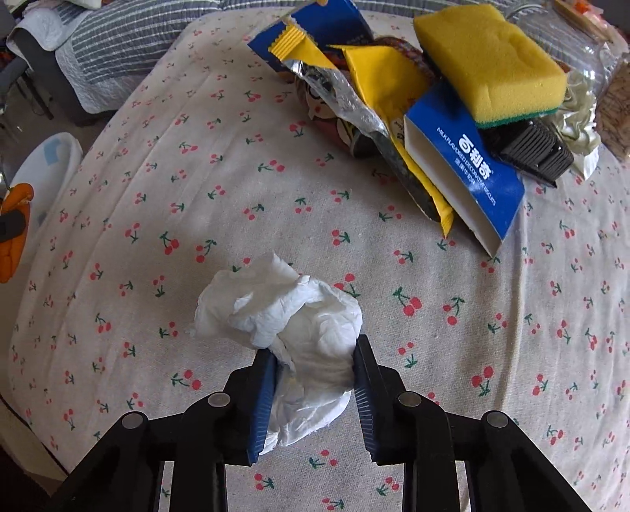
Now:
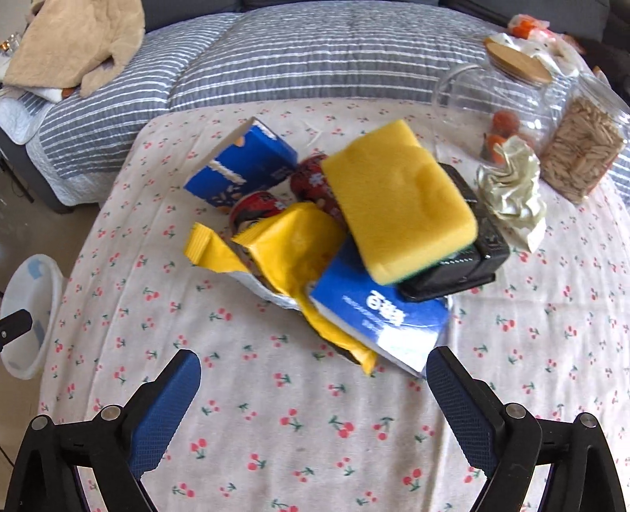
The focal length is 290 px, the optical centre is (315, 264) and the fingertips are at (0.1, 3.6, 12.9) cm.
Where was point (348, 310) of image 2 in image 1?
[442, 143]
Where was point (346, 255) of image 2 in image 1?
[439, 93]
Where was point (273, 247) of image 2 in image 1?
[367, 66]
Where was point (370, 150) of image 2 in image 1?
[464, 15]
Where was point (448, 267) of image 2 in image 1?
[530, 138]
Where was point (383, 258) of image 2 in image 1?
[489, 82]
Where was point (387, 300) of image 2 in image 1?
[476, 149]
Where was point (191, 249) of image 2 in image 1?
[281, 47]
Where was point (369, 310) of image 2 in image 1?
[461, 151]
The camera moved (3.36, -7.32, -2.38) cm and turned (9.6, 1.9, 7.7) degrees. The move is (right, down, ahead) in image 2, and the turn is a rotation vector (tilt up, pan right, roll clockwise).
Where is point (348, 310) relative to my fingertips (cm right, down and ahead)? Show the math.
In image 1: (442, 143)
Lens distortion: too large to triangulate
Depth ≈ 16.2 cm
Right of the camera = (x − centre x) × depth ÷ focal length = (348 − 315) × 16.2 ÷ 290 = 1.8 cm
Down from the camera = (y − centre y) × depth ÷ focal length = (310 − 264) × 16.2 ÷ 290 = 2.6 cm
From the fingertips = (right, down, depth) − fingertips = (1.8, 2.6, 16.2) − (0.1, 3.6, 12.9) = (1.7, -1.0, 3.3) cm
Is that point where the fingertips would close? no
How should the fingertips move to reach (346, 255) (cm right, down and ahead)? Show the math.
In image 1: (439, 93)
Lens distortion: too large to triangulate
Depth ≈ 16.7 cm
Right of the camera = (x − centre x) × depth ÷ focal length = (346 − 315) × 16.7 ÷ 290 = 1.8 cm
Down from the camera = (y − centre y) × depth ÷ focal length = (255 − 264) × 16.7 ÷ 290 = -0.5 cm
From the fingertips = (right, down, depth) − fingertips = (1.8, -0.5, 16.7) − (0.1, 3.6, 12.9) = (1.7, -4.1, 3.8) cm
Is that point where the fingertips would close? no
